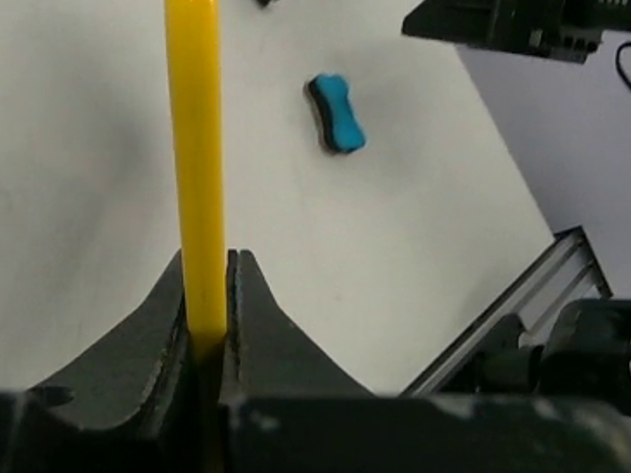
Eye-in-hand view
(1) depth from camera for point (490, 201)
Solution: Roughly 76 cm.
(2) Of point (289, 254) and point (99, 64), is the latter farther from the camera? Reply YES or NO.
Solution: NO.
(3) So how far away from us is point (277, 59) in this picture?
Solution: Roughly 59 cm.
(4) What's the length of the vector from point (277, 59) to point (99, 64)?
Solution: Roughly 18 cm.
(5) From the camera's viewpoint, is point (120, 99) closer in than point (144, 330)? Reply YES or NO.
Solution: NO.
